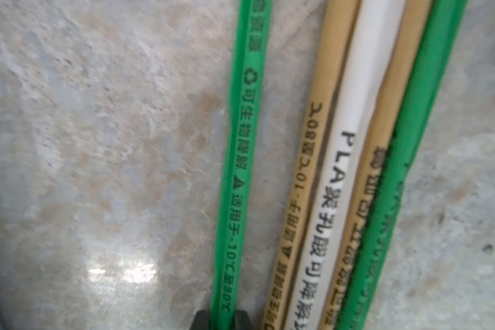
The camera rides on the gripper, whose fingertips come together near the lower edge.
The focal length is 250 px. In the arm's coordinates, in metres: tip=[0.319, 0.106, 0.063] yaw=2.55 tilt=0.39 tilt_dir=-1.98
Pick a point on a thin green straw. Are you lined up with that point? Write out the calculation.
Thin green straw: at (241, 151)
Where the gripper would land: (233, 324)
Error right in the image ~ 0.003 m
Error up in the image ~ 0.060 m
Image right, in the arm's axes = (cos(yaw), sin(yaw)) = (cos(2.55), sin(2.55)) = (-0.830, 0.558)
Image up, in the arm's axes = (-sin(yaw), cos(yaw)) = (-0.558, -0.830)
Move = error right * image right + error up * image up = 0.003 * (-0.830, 0.558) + 0.060 * (-0.558, -0.830) = (-0.036, -0.048) m
New position = tip + move = (0.319, 0.106) + (-0.036, -0.048) = (0.283, 0.058) m
Length of the move = sqrt((-0.036)**2 + (-0.048)**2) = 0.060 m
Lined up (within 0.02 m)? 0.060 >= 0.02, so no
